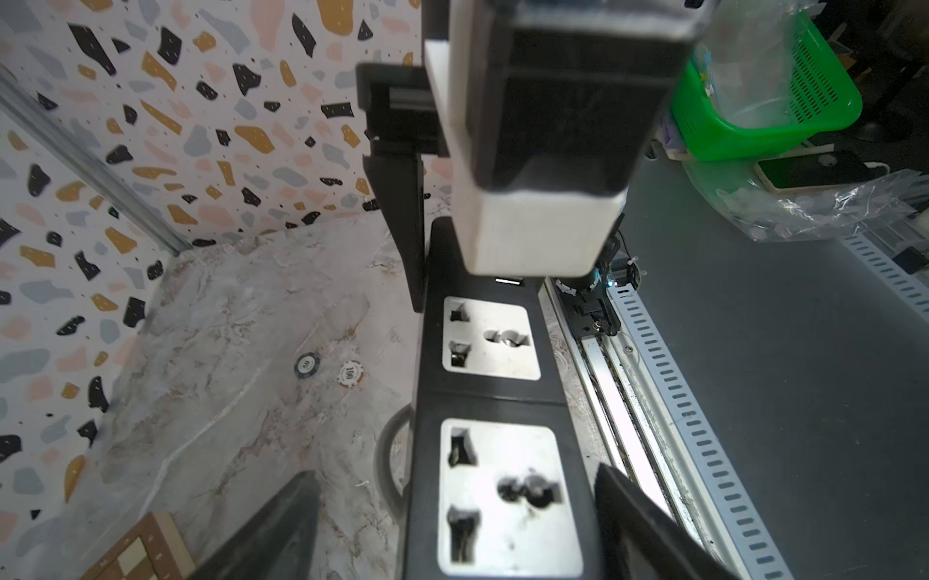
the power strip @ (508, 532) left-right relation to gripper = right
